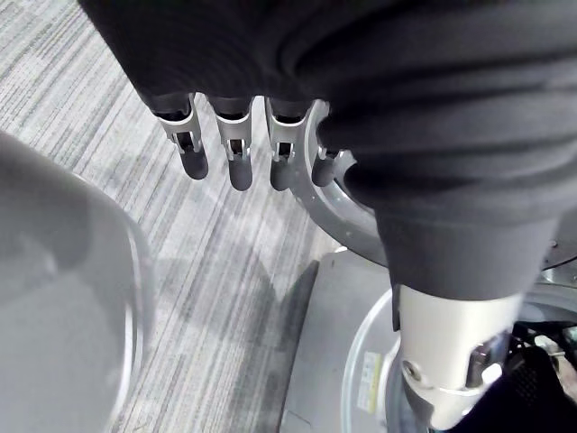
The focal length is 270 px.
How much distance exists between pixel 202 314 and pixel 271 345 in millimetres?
179

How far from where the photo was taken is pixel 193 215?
610 millimetres

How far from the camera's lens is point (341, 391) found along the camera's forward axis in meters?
0.534

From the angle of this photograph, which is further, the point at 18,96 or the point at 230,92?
the point at 18,96

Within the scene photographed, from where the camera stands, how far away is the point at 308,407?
586 mm

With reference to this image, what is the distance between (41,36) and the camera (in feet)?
1.747

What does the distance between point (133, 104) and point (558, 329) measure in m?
0.832

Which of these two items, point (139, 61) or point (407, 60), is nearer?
point (407, 60)

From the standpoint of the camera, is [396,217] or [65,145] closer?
[396,217]

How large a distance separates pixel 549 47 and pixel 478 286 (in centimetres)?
5.2

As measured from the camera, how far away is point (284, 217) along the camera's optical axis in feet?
2.379

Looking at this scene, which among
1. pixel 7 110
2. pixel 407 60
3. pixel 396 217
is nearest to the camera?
pixel 407 60

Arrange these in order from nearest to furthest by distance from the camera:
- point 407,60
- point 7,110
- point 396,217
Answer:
point 407,60 → point 396,217 → point 7,110

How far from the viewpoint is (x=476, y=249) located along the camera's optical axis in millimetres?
63

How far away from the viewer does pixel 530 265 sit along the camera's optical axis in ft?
0.214

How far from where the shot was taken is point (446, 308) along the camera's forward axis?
0.108 metres

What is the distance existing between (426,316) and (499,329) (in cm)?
2.7

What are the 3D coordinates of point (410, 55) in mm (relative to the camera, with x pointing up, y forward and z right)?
(27, 44, 18)

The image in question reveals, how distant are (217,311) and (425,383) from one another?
0.519m

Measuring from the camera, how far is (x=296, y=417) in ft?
1.984

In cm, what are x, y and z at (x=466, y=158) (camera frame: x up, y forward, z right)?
(1.2, 5.0, 3.1)

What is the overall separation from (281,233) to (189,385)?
38.2cm

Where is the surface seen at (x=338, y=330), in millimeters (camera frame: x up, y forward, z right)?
(-236, 613, 95)
